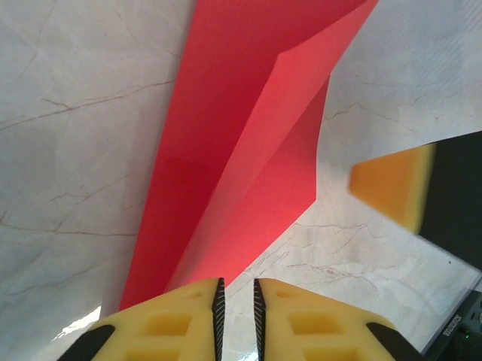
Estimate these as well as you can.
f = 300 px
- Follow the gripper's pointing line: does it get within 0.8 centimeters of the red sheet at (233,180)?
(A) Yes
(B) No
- B
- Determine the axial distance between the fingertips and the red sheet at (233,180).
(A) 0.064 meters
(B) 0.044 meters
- B
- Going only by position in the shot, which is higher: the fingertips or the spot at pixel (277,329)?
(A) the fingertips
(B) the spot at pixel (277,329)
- A
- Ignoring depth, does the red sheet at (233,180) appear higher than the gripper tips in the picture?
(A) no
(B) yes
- B
